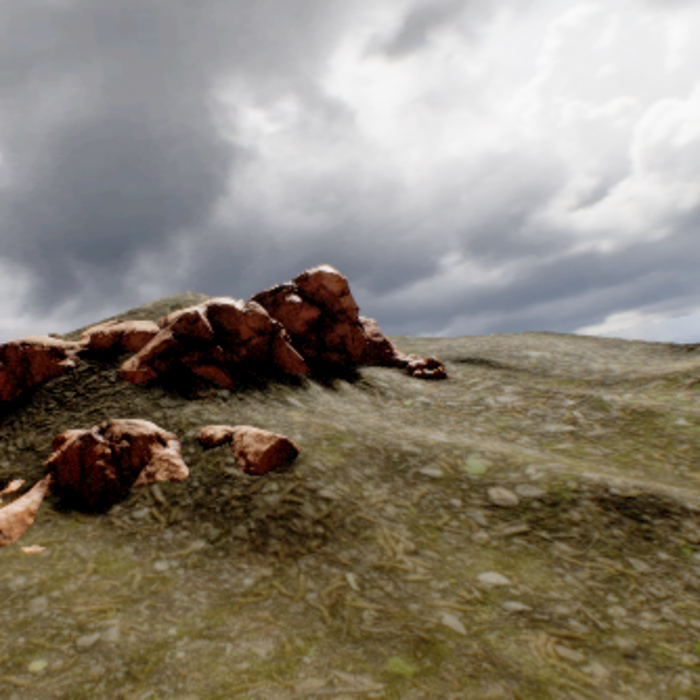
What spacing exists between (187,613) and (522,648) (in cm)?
1101

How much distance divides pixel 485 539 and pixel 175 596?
501 inches

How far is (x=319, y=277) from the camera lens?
50825 millimetres

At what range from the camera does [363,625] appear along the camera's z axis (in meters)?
22.7

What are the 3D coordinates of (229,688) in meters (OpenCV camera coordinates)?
(-3.61, 9.90, 19.04)

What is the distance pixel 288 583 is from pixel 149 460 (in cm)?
1045

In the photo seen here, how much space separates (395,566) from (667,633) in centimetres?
891

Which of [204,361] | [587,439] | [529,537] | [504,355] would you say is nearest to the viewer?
[529,537]

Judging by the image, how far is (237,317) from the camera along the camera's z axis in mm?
40887

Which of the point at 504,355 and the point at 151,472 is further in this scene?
the point at 504,355

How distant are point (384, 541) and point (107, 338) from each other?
77.5 feet

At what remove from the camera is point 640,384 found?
62677 millimetres

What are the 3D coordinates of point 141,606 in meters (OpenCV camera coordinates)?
(-7.52, 9.21, 22.80)

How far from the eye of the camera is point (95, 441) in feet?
103

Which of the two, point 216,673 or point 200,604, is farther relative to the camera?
point 200,604

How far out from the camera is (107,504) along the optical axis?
29.3 m

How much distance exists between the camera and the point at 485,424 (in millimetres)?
42661

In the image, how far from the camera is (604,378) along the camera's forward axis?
66225 mm

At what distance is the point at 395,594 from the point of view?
2451 centimetres

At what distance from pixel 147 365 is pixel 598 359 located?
52482mm

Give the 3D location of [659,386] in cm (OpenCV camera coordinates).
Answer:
(2462, 319, 6129)

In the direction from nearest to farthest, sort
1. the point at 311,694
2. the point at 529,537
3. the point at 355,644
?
the point at 311,694 < the point at 355,644 < the point at 529,537
